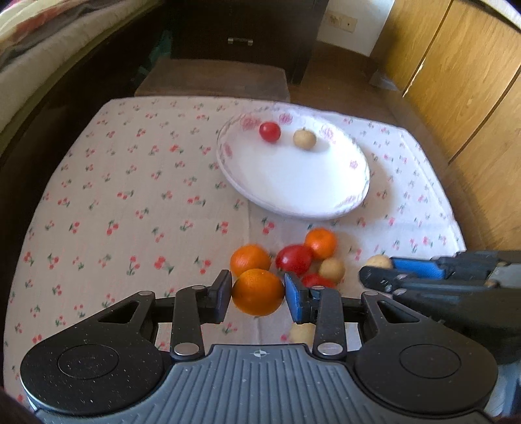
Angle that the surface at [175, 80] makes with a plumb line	87 deg
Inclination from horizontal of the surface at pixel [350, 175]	46 deg
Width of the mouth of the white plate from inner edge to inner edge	18 cm
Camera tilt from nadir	36 deg
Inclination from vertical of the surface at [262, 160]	87 deg
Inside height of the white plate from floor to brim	3 cm
